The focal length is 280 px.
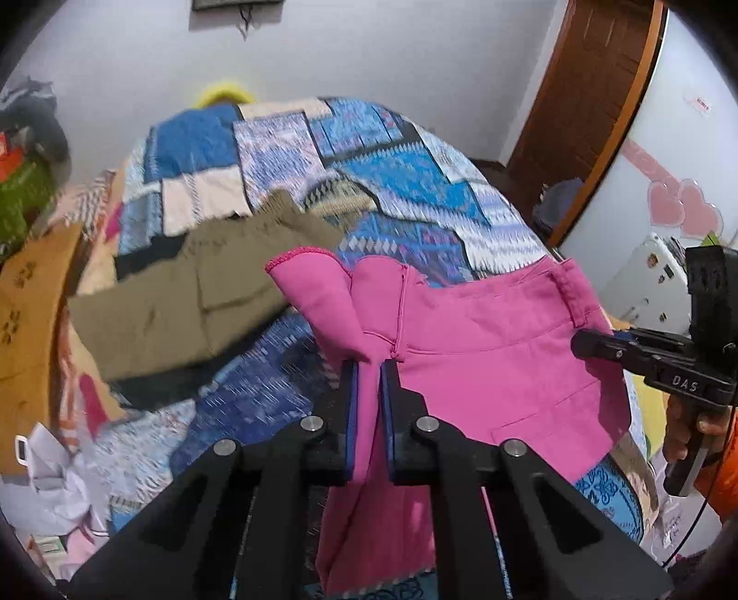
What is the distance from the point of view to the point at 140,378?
210 mm

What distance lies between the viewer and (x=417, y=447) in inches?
2.79

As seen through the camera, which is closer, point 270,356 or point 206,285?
point 270,356

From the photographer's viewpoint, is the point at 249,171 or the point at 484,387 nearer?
the point at 484,387

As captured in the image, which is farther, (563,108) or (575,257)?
(563,108)

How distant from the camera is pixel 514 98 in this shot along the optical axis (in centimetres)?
161.0

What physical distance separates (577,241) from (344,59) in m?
1.516

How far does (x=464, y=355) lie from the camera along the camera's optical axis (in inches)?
6.36

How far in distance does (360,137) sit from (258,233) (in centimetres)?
36.9

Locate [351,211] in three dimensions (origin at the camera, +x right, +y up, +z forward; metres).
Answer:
(-0.023, 0.109, 0.348)

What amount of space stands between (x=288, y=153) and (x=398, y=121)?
0.888 ft

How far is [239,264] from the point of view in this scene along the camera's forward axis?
1.012 feet

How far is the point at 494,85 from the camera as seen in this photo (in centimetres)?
146.0

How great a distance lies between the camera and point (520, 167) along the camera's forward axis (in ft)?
6.355

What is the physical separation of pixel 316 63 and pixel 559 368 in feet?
4.928

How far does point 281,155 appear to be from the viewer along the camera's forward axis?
1.690ft

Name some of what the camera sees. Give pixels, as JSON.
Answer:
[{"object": "patchwork bed", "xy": [415, 176]}, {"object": "brown door", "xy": [586, 92]}, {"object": "wooden board", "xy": [27, 323]}, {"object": "pink pants", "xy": [484, 351]}]

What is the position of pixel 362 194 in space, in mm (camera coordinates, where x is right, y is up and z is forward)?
(-10, 134, 352)
